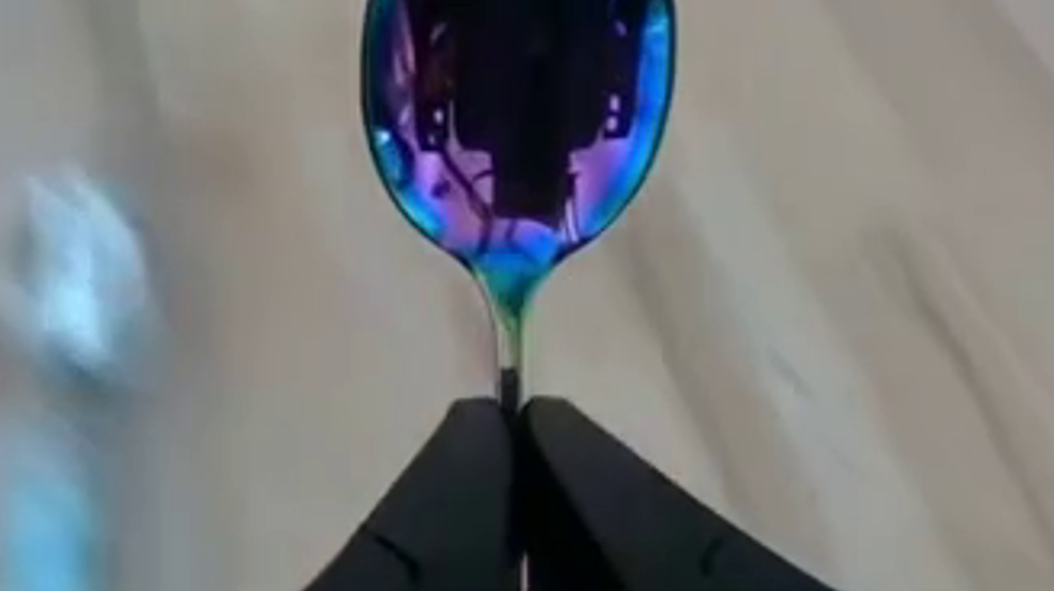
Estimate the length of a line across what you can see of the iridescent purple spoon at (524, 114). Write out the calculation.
True size ≈ 3.2 cm
Opposite edges: (364, 114), (666, 114)
Apparent size = 666 - 364 = 302 px
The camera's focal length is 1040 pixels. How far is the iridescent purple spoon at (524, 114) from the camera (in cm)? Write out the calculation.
Depth = focal length × true size / apparent size = 1040 × 3.2 / 302 = 11.0 cm
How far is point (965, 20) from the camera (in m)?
0.311
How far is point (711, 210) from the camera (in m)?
0.292
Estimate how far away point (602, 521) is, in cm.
7.6
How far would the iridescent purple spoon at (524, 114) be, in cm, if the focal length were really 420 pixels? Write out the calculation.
Depth = focal length × true size / apparent size = 420 × 3.2 / 302 = 4.5 cm
